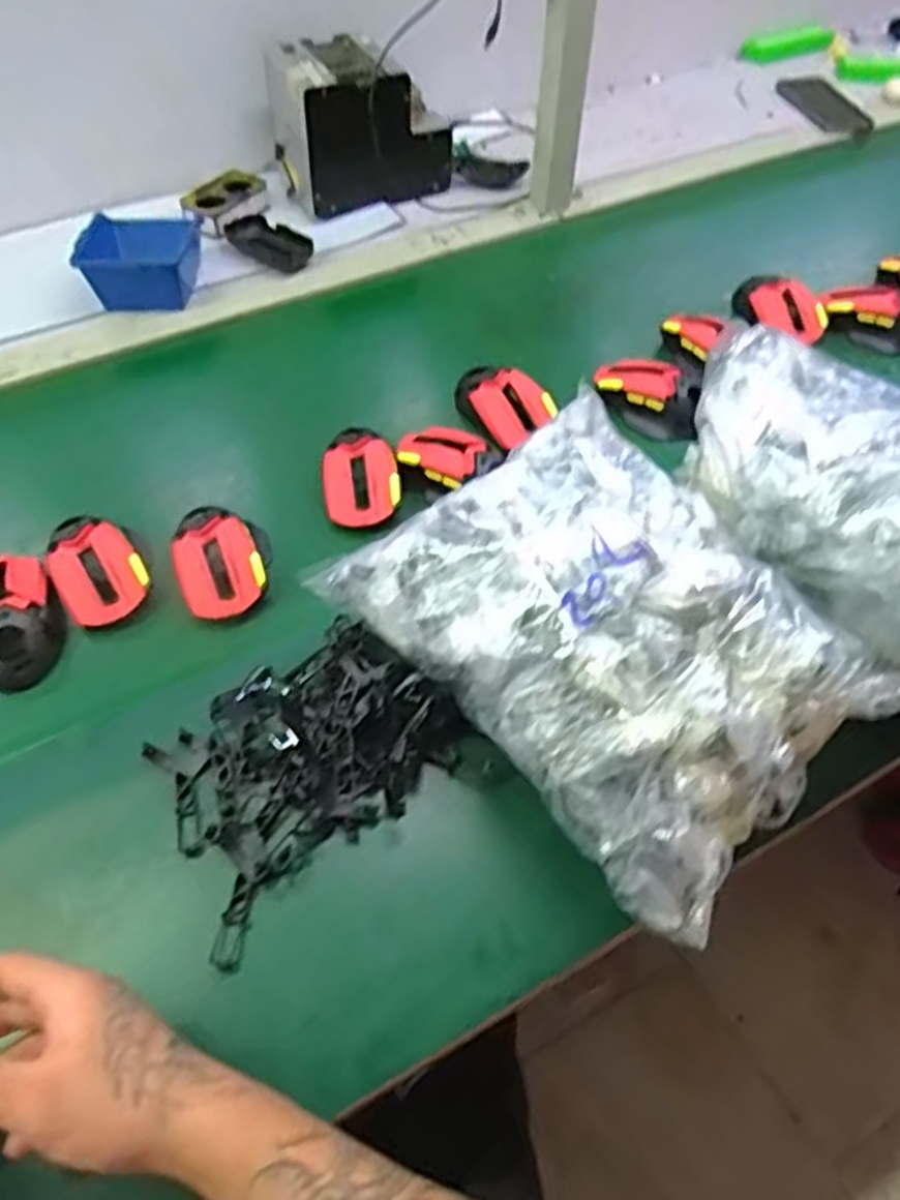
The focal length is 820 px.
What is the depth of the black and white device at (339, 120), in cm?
96.3
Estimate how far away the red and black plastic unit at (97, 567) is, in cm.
65.2
